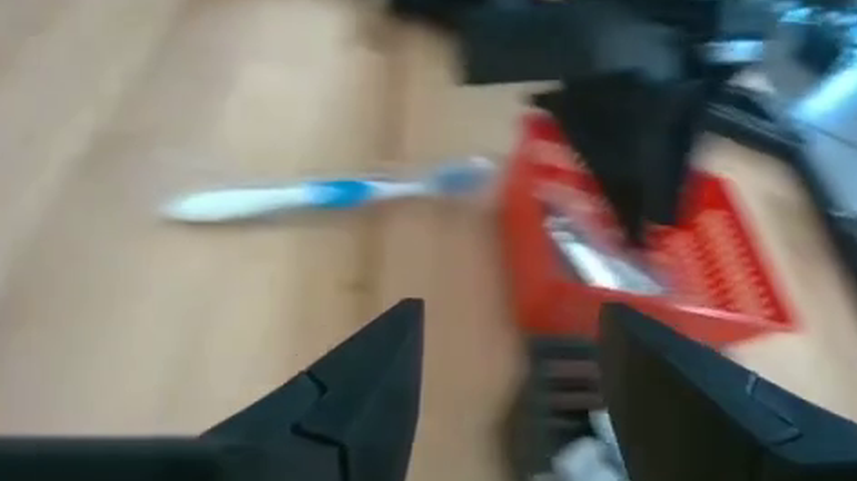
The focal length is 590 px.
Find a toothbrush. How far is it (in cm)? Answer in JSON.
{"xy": [227, 206], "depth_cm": 26.1}
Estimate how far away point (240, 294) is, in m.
0.245
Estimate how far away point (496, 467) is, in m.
0.245
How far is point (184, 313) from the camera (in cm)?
23.1
